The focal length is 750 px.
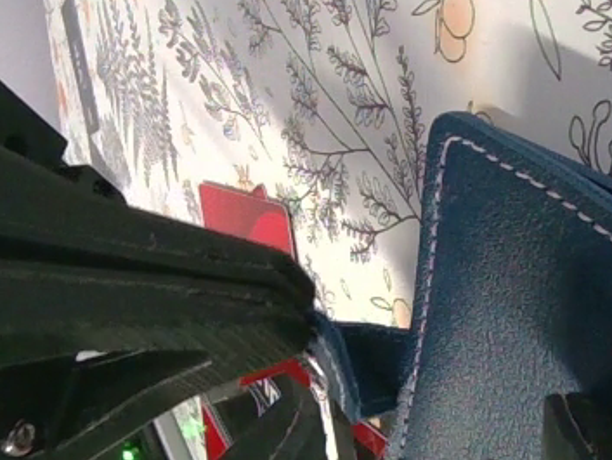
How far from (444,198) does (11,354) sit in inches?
2.83

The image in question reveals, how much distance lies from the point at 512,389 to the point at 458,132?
0.119ft

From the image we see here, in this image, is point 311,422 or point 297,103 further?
point 297,103

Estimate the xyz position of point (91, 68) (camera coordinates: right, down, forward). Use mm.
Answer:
(-124, -96, 457)

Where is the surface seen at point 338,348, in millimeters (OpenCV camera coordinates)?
(6, 19, 127)

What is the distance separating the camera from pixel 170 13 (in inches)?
10.89

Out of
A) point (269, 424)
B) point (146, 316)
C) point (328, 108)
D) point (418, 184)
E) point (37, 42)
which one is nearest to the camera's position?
point (269, 424)

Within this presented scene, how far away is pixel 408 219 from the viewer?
0.494 ft

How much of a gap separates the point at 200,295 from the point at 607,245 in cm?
6.6

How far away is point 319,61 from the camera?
17.2 centimetres

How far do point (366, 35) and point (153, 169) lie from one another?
9.03 inches

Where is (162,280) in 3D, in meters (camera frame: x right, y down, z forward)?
(-0.022, 0.008, 0.126)

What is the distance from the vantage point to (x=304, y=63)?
0.590 feet

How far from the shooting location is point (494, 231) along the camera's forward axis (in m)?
0.098

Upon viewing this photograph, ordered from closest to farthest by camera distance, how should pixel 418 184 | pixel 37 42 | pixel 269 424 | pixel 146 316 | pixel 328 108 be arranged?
pixel 269 424 < pixel 146 316 < pixel 418 184 < pixel 328 108 < pixel 37 42

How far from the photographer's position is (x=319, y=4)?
16.5cm

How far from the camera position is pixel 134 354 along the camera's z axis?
0.150 meters

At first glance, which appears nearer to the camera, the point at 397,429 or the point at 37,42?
the point at 397,429

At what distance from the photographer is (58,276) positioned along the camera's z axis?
12.5 centimetres

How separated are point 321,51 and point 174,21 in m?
0.123

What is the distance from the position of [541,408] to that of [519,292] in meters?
0.016

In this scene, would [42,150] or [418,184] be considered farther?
[42,150]

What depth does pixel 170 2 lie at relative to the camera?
0.274 metres
